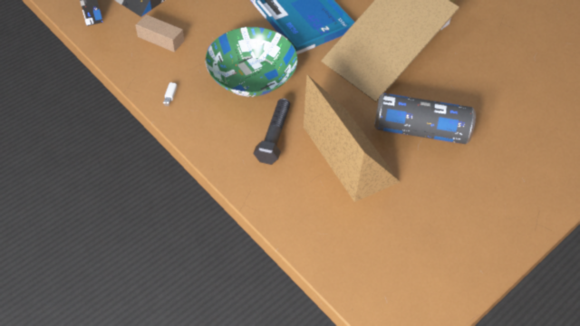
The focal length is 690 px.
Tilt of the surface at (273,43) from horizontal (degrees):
55
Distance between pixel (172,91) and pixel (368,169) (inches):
12.9
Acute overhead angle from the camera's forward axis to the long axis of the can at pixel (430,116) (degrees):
81
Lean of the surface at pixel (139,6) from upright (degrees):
49
